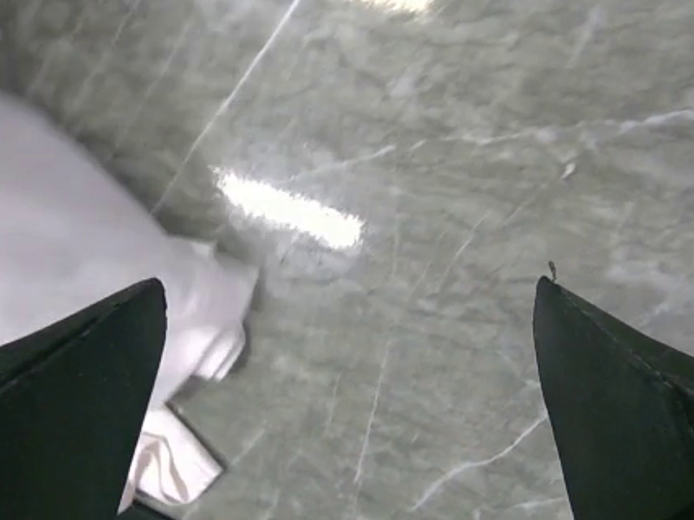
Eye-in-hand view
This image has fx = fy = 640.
Between the spot at (441, 160) and the spot at (673, 408), the one lying at greater depth is the spot at (441, 160).
Comparing the spot at (490, 517) and the spot at (680, 10), the more distant object is the spot at (490, 517).
From the viewpoint of this photo, the spot at (251, 143) is 13 inches away.
Along the camera's viewing axis, the spot at (44, 130) is 14 inches out.
The estimated depth of the spot at (561, 387) from the camera is 5 inches.
Straight-line distance, the spot at (44, 130) to the spot at (680, 10): 13 inches.
